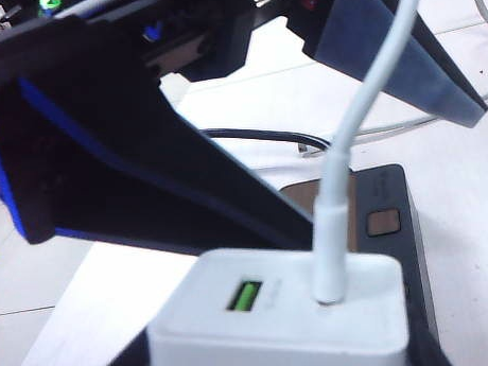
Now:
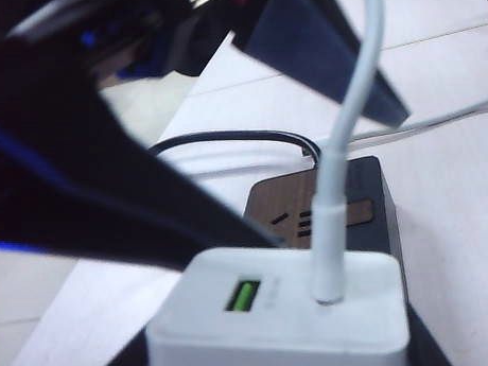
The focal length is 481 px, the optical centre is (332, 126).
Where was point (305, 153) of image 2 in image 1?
[300, 149]
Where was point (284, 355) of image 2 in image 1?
moved
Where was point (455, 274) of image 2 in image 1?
[438, 262]
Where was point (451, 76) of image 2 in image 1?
hidden
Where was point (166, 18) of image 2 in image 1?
moved
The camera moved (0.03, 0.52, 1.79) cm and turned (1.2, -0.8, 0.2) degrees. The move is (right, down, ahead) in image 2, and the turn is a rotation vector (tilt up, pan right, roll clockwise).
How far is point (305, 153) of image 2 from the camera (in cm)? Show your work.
In image 1: (300, 149)
Lens distortion: small
Without the rotation = (300, 149) rotated by (-1.2, 0.8, -0.2) degrees = (307, 159)
Parallax in y = 159 - 153 = 6 px, too small to triangulate
Depth by eye ≈ 32.5 cm
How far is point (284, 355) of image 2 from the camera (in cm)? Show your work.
In image 1: it moved, so can't triangulate
Depth by eye ≈ 7.7 cm
